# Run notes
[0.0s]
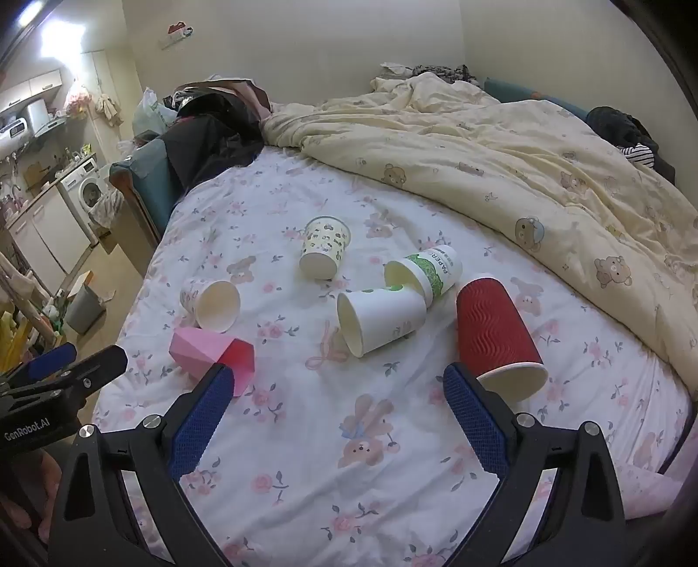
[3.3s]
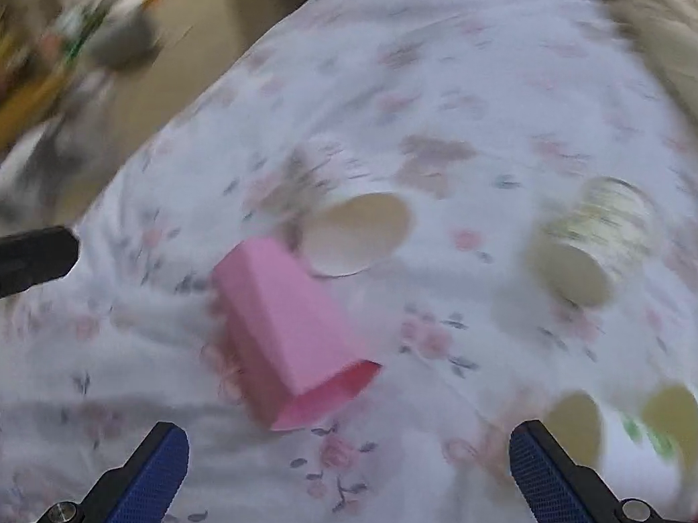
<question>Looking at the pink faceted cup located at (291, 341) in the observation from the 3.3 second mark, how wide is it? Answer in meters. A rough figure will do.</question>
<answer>0.06</answer>
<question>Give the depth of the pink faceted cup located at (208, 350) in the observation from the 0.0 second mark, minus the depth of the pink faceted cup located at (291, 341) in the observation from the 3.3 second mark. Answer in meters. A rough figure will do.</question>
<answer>0.05</answer>
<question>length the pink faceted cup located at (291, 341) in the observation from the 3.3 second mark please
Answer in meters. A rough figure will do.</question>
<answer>0.11</answer>
